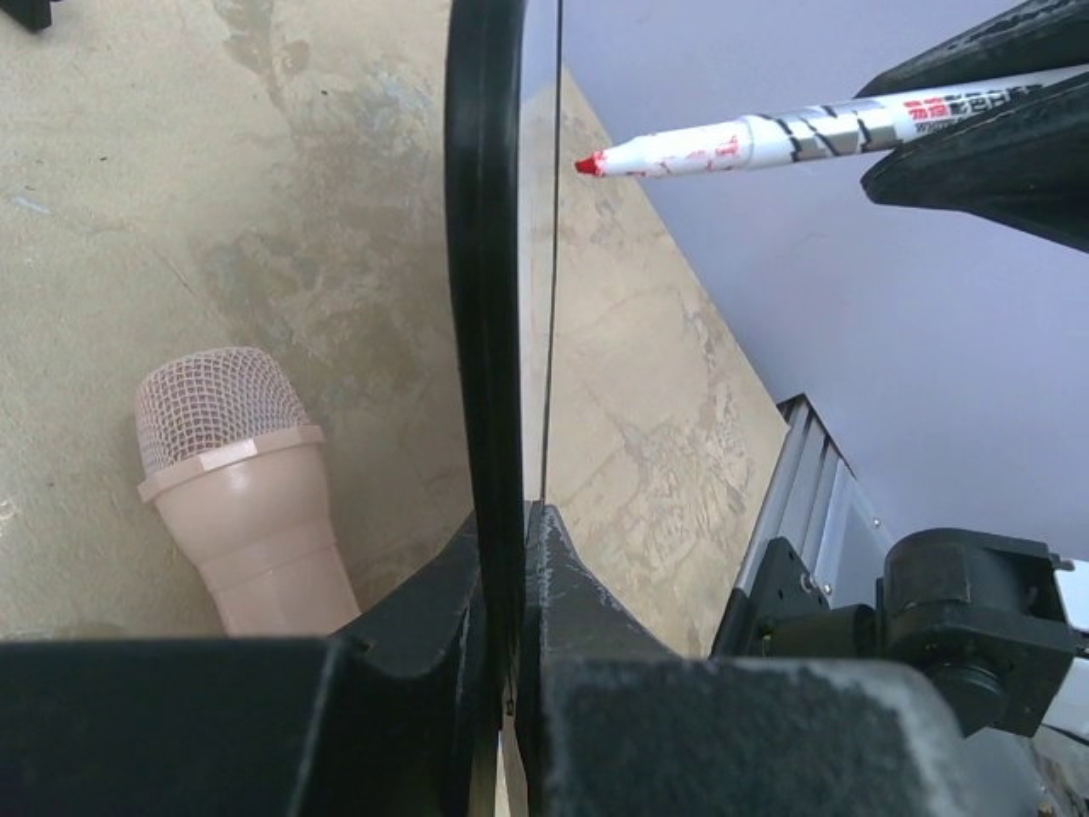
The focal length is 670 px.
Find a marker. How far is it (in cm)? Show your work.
Position in the image: (878, 123)
Edge pixels: (577, 169), (1003, 104)
Apparent size = sqrt((1003 - 577)^2 + (169 - 104)^2) = 431 px
Real size: about 8.5 cm
Distance = focal length * real size / apparent size = 670 * 8.5 / 431 = 13.2 cm
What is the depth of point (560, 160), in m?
0.46
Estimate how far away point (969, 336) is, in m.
0.53
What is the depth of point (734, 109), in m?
0.52
